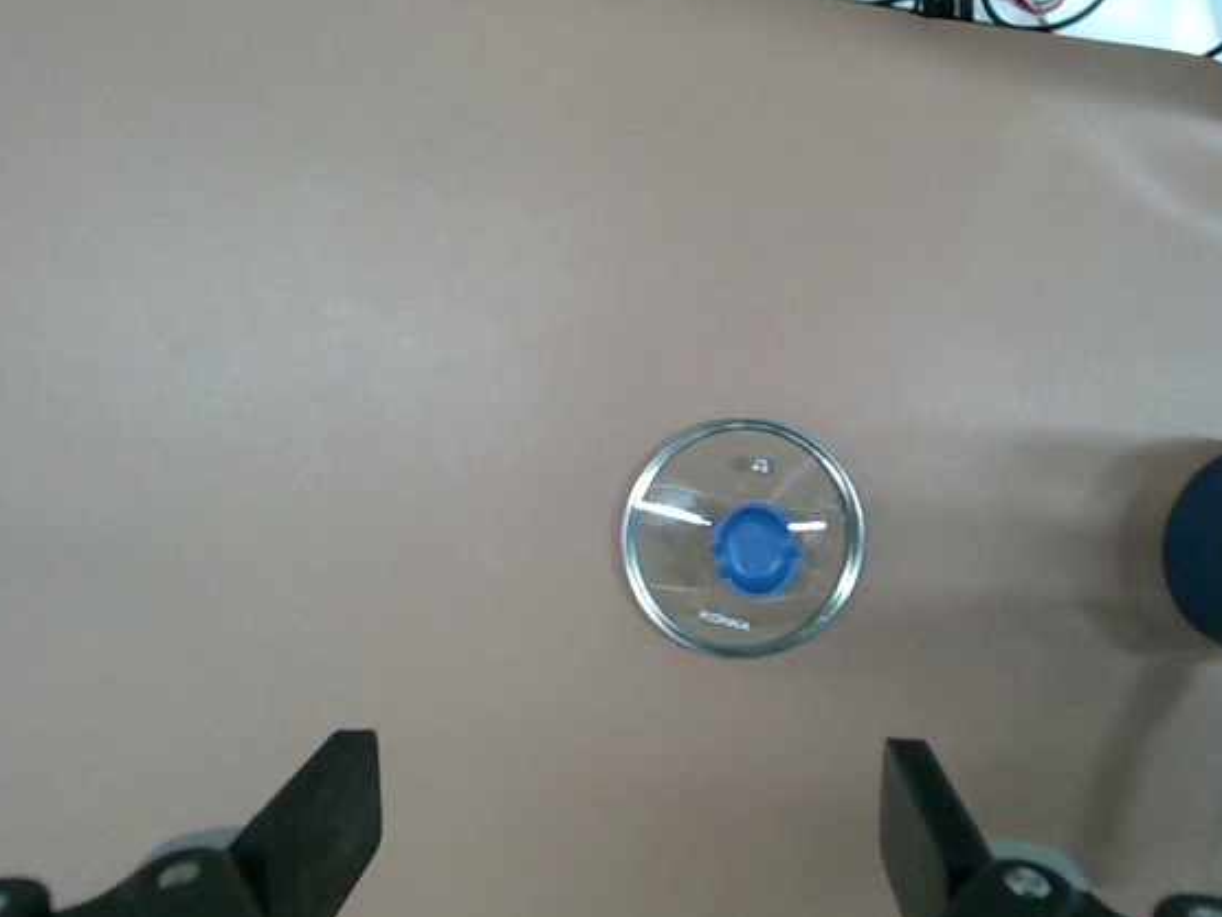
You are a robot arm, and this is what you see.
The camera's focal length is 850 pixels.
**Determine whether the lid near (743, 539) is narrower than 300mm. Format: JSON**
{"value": true}

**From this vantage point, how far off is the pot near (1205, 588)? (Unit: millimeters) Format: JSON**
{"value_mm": 593}

